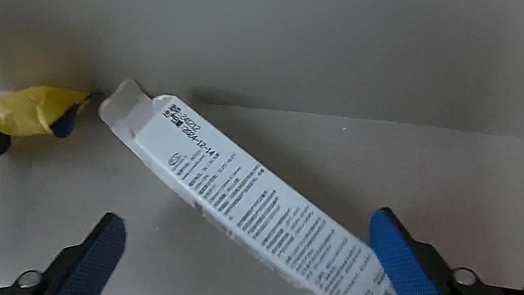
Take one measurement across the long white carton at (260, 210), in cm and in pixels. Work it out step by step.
True span ≈ 2.7 cm
Endpoints: (238, 240), (284, 181)
Span in the image = sqrt((284 - 238)^2 + (240 - 181)^2) = 75 px
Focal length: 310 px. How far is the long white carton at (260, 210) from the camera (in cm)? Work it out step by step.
Depth = focal length * true span / span in the image = 310 * 2.7 / 75 = 11.2 cm
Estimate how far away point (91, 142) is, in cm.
14.1
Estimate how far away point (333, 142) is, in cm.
15.1
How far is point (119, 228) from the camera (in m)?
0.102
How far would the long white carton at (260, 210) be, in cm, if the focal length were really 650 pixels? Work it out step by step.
Depth = focal length * true span / span in the image = 650 * 2.7 / 75 = 23.4 cm
